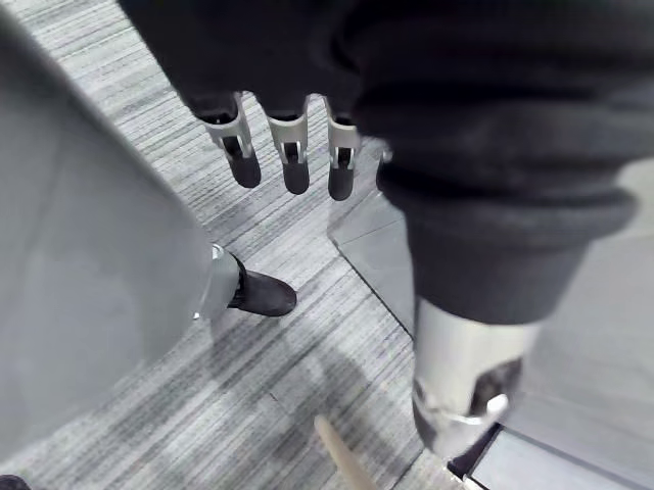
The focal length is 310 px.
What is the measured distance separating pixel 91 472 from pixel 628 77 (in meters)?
0.654

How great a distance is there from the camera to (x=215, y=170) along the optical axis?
55.5 centimetres

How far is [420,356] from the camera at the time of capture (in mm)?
99

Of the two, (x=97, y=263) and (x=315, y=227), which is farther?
(x=315, y=227)

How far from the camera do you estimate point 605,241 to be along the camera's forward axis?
0.202 meters

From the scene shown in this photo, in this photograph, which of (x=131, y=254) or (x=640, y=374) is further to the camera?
(x=640, y=374)

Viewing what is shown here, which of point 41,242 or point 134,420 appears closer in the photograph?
point 41,242

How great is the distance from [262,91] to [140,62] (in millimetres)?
678

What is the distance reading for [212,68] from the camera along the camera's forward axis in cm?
6.6

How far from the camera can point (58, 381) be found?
128mm

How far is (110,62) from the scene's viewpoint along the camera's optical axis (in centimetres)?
55.6

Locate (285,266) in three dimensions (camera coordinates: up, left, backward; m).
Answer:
(-0.023, 0.090, -0.560)

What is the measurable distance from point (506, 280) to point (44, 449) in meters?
0.638

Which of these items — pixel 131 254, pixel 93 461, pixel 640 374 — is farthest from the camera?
pixel 93 461

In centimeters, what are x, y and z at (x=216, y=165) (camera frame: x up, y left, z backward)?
(15.9, 21.4, -55.7)

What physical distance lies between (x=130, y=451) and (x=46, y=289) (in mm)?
487

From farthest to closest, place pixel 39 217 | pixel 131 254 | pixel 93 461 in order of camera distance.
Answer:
1. pixel 93 461
2. pixel 131 254
3. pixel 39 217

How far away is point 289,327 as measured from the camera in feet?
1.782

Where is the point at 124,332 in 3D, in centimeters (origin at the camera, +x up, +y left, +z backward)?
(-3.9, 10.4, -15.3)

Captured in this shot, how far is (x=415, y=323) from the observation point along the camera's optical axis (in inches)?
3.60

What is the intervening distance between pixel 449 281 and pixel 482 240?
0.012 m

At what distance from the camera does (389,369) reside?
1.925 feet
